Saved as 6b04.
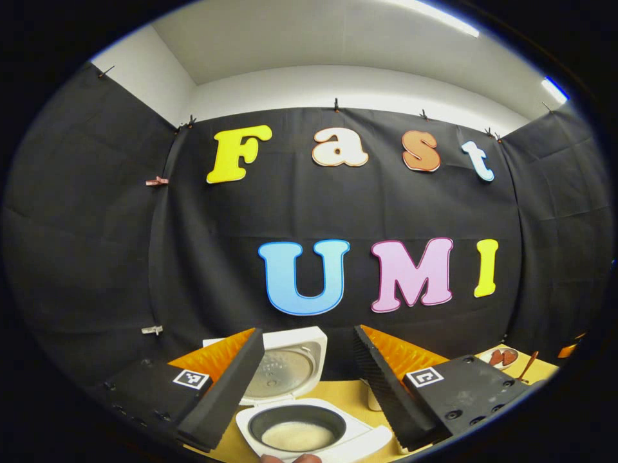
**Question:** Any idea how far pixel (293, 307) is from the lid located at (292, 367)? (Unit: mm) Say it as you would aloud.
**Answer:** Three hundred seventy-one millimetres.

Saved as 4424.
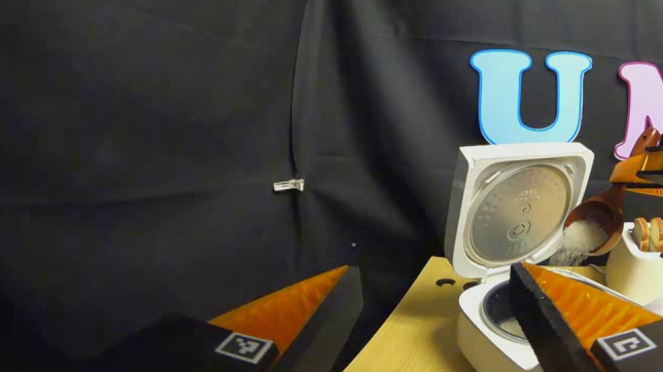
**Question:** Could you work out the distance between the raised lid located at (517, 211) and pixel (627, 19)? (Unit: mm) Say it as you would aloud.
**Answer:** Seven hundred twenty-three millimetres.

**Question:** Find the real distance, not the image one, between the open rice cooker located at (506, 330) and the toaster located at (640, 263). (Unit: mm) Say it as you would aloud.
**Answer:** Three hundred forty-eight millimetres.

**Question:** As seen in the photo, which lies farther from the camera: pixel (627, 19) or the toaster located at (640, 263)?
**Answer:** Pixel (627, 19).

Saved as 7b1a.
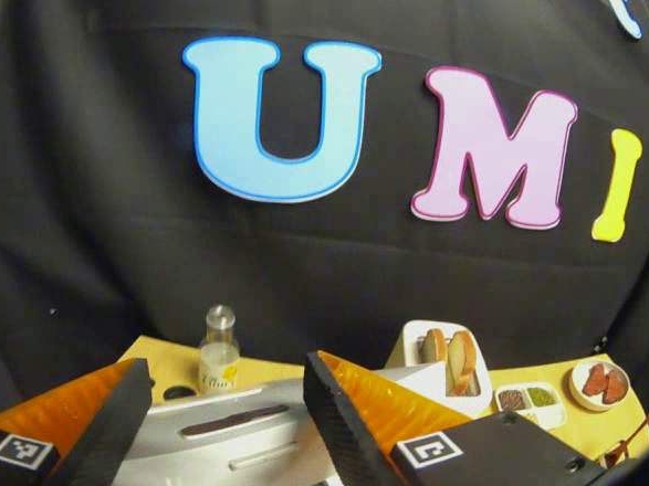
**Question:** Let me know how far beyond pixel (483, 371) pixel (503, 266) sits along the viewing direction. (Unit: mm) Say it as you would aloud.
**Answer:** Two hundred forty millimetres.

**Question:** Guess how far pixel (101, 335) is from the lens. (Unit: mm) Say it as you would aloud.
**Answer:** Six hundred sixty-seven millimetres.

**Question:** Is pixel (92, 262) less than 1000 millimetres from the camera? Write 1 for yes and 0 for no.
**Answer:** 1

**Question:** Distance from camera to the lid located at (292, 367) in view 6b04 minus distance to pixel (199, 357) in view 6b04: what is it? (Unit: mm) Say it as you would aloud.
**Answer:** Two hundred thirty-nine millimetres.

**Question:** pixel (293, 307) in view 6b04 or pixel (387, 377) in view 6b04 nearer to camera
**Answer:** Pixel (387, 377) in view 6b04.

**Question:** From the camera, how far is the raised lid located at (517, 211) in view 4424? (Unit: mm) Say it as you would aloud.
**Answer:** Four hundred thirty millimetres.

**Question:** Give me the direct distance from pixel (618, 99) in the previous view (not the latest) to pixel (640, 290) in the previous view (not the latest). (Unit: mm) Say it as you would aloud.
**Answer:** Five hundred sixty-one millimetres.

